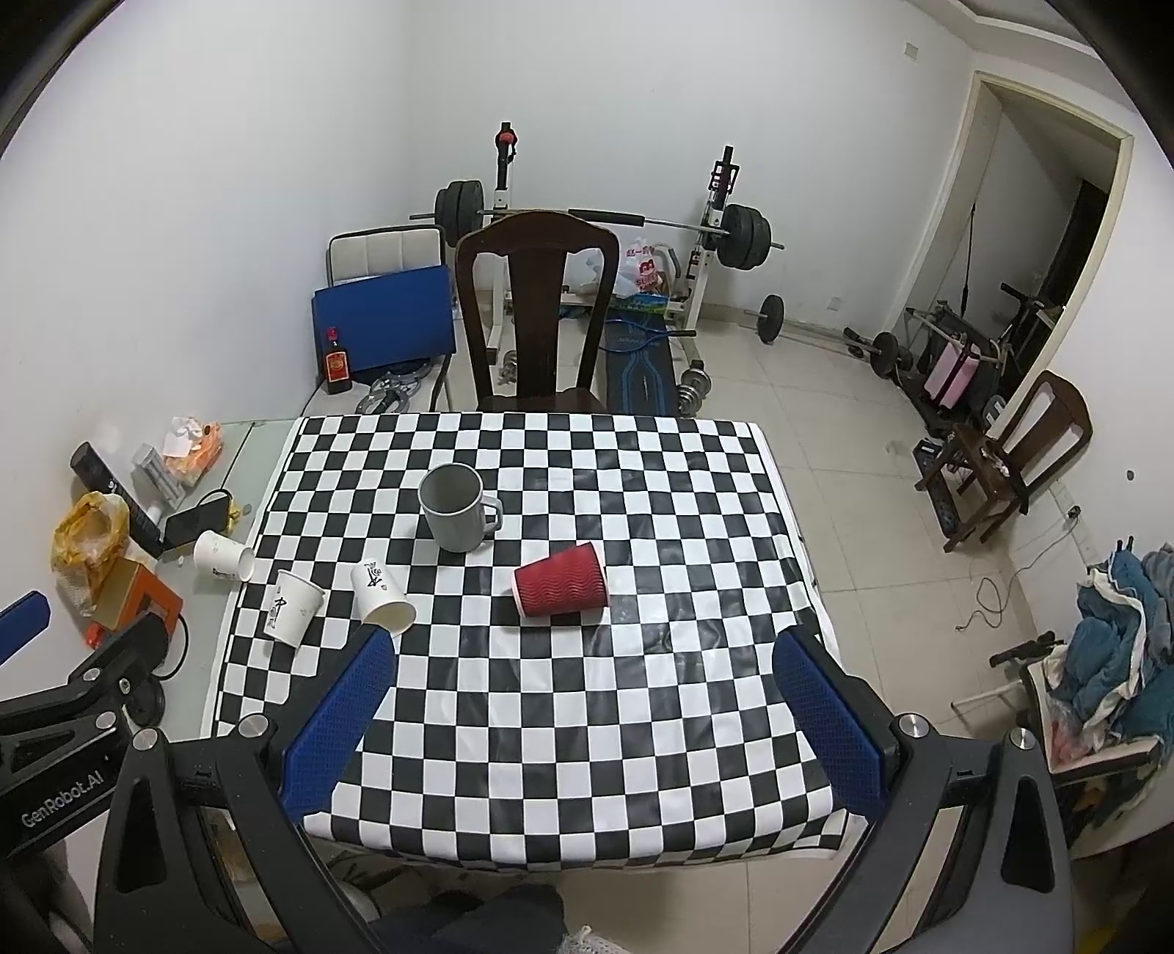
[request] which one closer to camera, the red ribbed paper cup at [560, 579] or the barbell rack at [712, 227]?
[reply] The red ribbed paper cup.
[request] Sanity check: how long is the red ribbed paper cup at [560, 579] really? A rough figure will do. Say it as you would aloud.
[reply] Four inches.
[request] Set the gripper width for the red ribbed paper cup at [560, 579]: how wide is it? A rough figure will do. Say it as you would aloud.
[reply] Three inches.
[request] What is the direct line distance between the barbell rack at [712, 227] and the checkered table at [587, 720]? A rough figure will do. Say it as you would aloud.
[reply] Eighty-one inches.
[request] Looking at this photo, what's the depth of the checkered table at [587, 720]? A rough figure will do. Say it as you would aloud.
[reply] Nineteen inches.
